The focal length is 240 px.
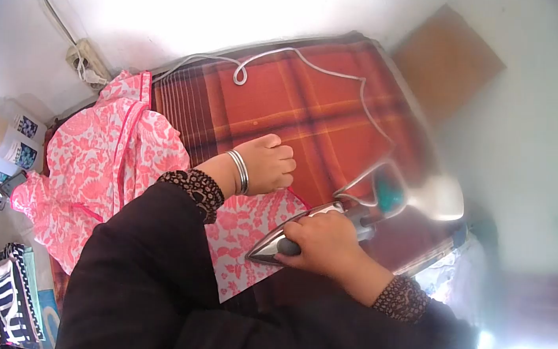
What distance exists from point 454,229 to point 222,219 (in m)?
0.54

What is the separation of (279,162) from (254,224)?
0.14 meters

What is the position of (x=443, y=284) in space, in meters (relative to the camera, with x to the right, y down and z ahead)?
(0.597, 0.380, 0.661)

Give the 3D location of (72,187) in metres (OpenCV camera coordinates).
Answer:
(-0.455, 0.012, 0.393)

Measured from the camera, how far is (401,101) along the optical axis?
572mm

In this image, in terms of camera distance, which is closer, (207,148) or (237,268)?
(237,268)

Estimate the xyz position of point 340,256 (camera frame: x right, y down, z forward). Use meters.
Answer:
(0.084, 0.110, 0.311)

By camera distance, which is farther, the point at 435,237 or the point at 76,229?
the point at 435,237

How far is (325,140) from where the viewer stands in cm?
51.3

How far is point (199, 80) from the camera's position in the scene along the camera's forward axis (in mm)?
542

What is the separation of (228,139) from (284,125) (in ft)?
0.41

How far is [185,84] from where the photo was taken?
0.53m

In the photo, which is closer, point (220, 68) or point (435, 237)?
point (435, 237)

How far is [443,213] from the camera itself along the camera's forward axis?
426mm

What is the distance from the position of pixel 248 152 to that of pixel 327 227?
15.9 cm

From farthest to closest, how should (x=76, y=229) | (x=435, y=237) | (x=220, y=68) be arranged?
(x=220, y=68), (x=435, y=237), (x=76, y=229)

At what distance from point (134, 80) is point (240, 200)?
39.4cm

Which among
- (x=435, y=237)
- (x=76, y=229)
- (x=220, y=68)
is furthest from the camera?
(x=220, y=68)

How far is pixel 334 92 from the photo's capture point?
0.56 meters

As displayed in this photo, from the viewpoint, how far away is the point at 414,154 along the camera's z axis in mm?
528

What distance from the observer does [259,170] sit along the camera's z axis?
363 mm

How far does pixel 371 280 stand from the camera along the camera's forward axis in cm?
29.8

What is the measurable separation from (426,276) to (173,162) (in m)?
0.83
